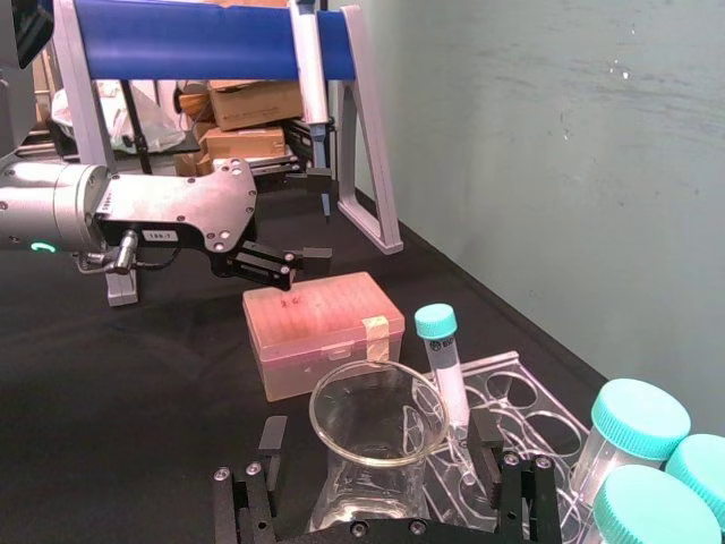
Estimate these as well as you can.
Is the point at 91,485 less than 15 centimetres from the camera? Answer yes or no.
no
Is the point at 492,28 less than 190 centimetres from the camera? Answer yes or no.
yes
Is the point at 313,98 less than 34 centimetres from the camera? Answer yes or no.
no
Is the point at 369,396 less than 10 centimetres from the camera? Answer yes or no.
no
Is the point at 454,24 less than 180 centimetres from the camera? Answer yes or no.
yes
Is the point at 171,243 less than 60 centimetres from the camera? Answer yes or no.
yes
